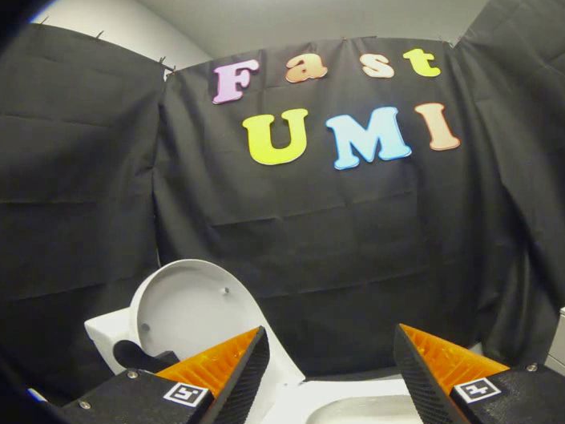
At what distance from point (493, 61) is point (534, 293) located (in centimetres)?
135.3

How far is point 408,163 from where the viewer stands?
3.811 ft

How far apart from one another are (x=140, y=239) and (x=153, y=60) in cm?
134.6

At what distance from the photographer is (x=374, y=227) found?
113.0 centimetres

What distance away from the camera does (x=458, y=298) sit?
3.297 feet

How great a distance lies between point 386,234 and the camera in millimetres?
1114

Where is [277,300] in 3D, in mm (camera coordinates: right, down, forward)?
(-35, 462, 1151)

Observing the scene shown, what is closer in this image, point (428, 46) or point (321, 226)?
point (321, 226)

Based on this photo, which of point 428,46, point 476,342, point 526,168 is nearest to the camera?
point 526,168

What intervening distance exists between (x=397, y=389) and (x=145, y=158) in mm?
1486

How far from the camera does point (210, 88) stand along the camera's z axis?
56.38 inches

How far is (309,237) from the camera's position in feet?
3.849

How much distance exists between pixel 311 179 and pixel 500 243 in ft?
3.279

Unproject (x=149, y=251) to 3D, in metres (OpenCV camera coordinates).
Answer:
(-0.662, 0.207, 1.161)

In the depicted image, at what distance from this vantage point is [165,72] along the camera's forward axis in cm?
152.2

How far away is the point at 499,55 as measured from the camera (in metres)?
0.744

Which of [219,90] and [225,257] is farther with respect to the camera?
[219,90]

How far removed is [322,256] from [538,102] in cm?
125.5

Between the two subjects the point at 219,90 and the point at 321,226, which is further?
the point at 219,90

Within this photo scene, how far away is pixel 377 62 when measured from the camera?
1349 mm

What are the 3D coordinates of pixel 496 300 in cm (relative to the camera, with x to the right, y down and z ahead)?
(102.2, 50.7, 89.7)

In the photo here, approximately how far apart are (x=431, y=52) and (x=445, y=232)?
146.1 cm

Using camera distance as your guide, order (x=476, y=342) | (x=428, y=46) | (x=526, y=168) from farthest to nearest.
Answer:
(x=428, y=46), (x=476, y=342), (x=526, y=168)
